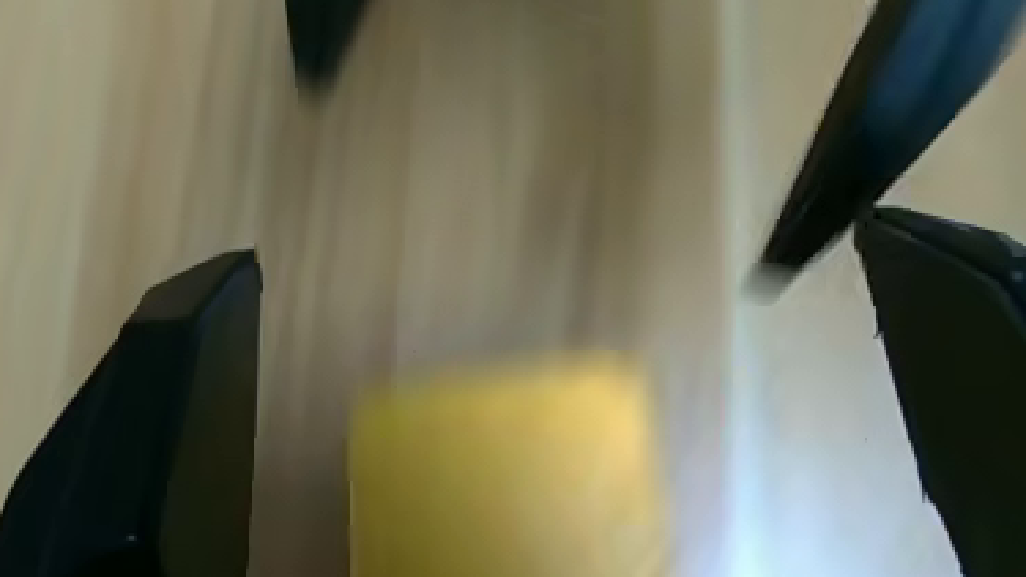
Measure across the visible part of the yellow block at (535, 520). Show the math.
True size ~ 5.0 cm
Endpoints: (351, 527), (666, 516)
Apparent size = sqrt((666 - 351)**2 + (527 - 516)**2) = 315 px
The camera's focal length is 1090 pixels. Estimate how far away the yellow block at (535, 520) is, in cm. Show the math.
Distance from the camera = focal length * true size / apparent size = 1090 * 5.0 / 315 = 17.3 cm
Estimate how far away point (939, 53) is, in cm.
13.7
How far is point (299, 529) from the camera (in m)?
0.247
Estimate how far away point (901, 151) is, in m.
0.143
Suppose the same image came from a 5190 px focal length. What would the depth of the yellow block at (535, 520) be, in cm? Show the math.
Distance from the camera = focal length * true size / apparent size = 5190 * 5.0 / 315 = 82.4 cm
